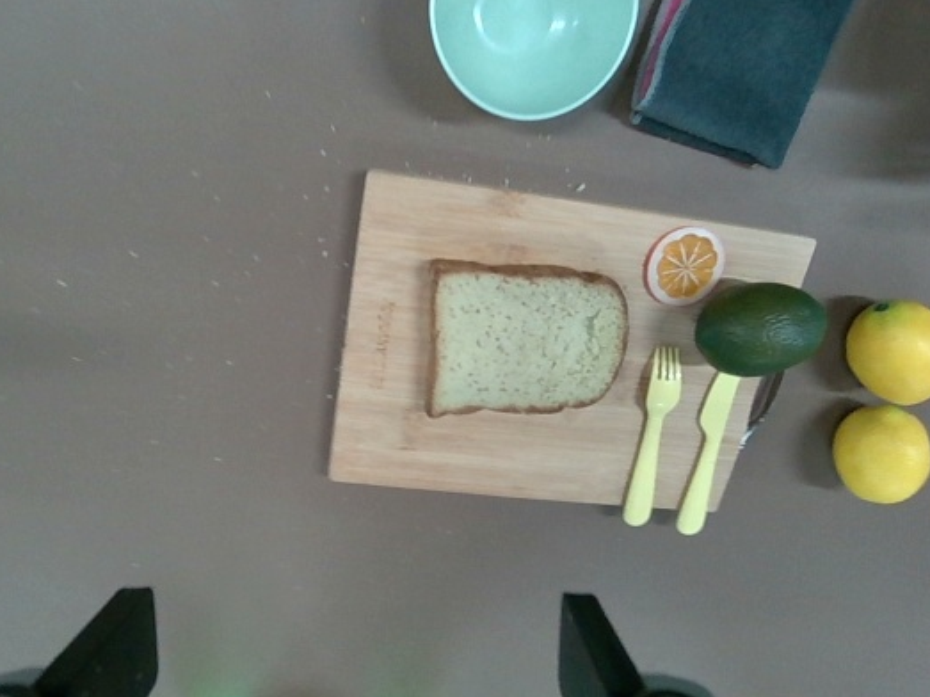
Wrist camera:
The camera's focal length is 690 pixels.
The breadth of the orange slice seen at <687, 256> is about 6 cm.
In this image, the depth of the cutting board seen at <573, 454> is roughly 55 cm.
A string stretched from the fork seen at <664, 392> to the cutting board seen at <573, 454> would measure 8 cm.
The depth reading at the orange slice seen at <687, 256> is 49 cm.
